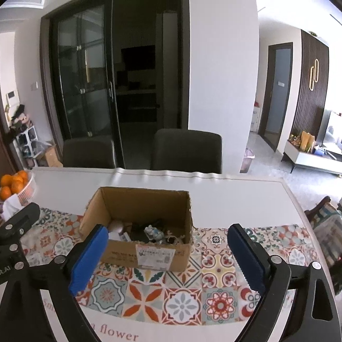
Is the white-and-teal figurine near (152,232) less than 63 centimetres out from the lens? Yes.
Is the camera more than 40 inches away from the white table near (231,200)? No.
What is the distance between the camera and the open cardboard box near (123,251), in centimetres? 29.5 centimetres.
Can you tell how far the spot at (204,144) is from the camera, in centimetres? 83.5 centimetres.
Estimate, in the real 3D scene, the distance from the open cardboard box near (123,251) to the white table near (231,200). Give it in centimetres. 43.0 centimetres.
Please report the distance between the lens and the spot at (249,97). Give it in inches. 48.5 inches.
